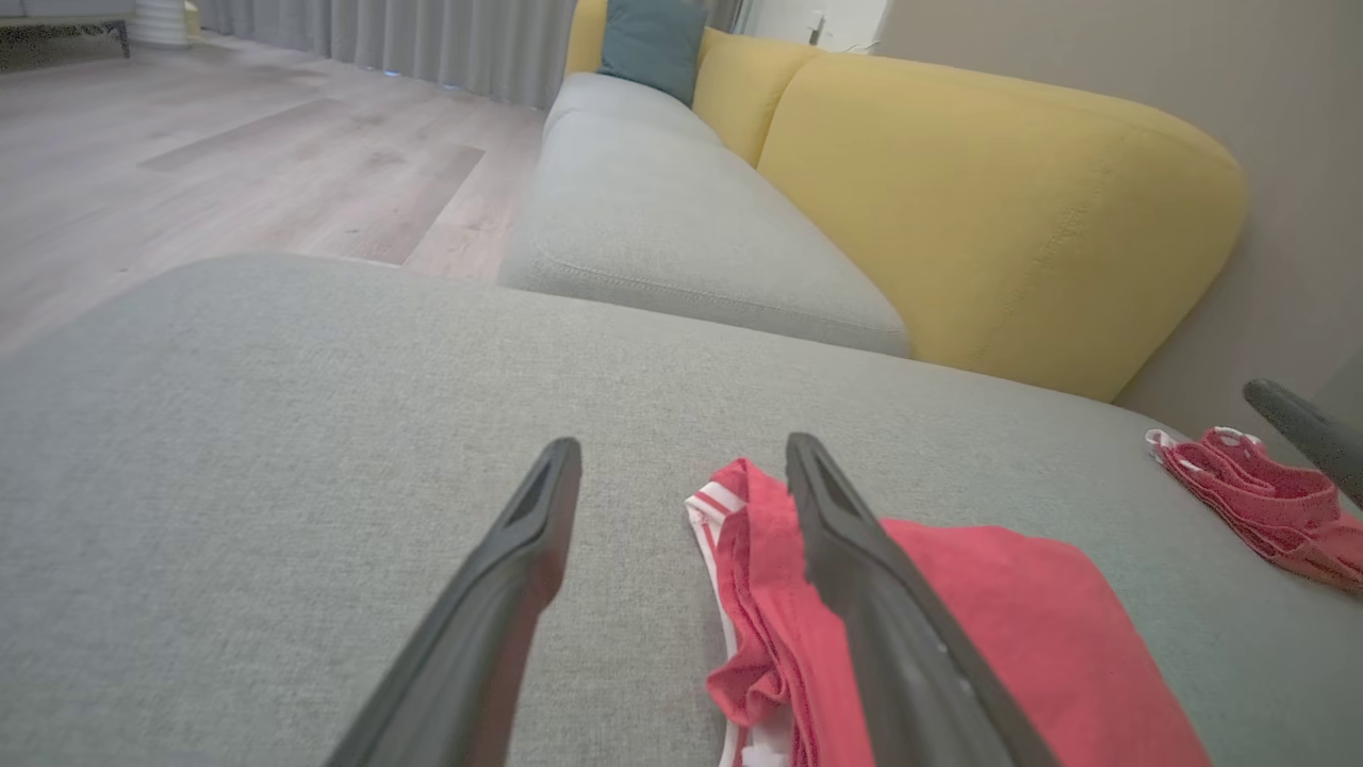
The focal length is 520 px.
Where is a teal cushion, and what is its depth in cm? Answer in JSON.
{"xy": [655, 28], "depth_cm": 233.2}
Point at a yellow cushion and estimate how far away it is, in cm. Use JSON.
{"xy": [750, 67], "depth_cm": 174.5}
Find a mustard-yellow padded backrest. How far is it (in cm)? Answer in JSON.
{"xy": [1029, 204], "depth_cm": 63.6}
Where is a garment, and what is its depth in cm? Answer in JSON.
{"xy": [1029, 598], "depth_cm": 21.5}
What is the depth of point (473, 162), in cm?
197.1
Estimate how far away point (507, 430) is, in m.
0.28
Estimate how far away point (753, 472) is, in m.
0.25
